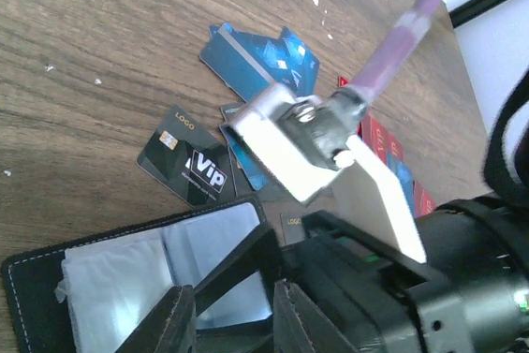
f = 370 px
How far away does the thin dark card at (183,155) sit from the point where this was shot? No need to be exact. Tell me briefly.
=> Along the camera's viewing axis, the thin dark card at (183,155) is 23 cm out.
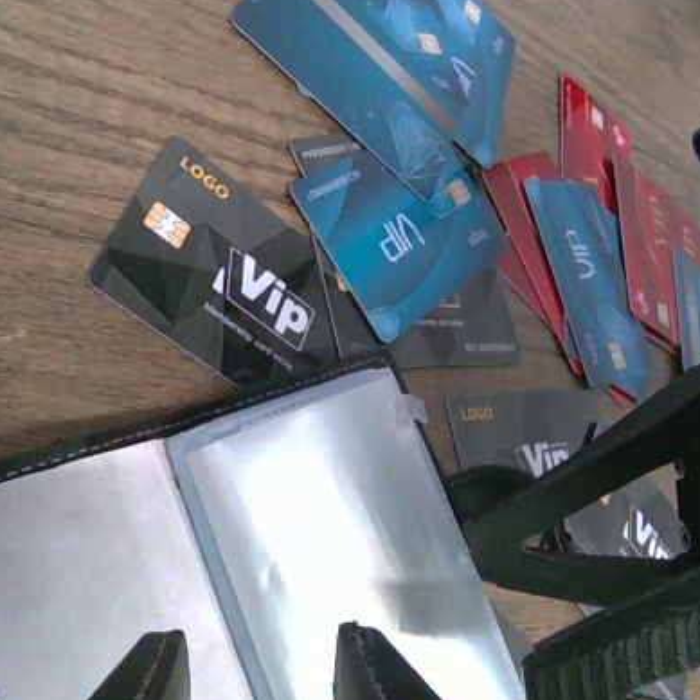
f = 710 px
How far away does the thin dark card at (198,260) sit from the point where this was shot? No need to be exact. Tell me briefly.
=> Along the camera's viewing axis, the thin dark card at (198,260) is 18 cm out.
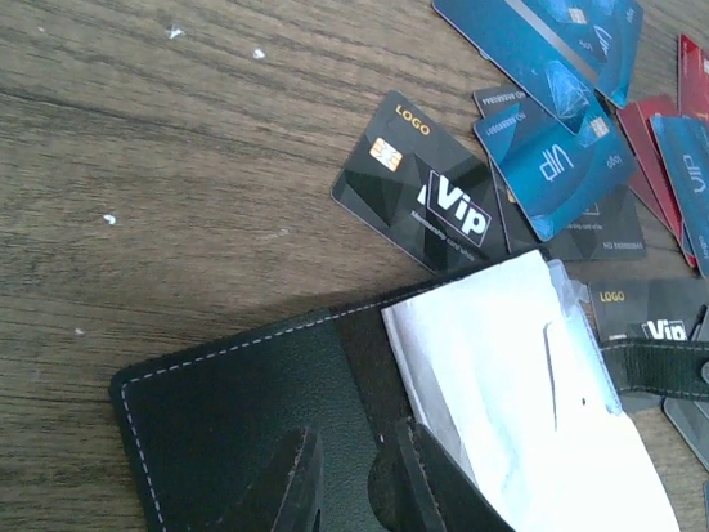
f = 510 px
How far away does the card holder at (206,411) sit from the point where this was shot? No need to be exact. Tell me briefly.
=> Along the camera's viewing axis, the card holder at (206,411) is 12 cm out.
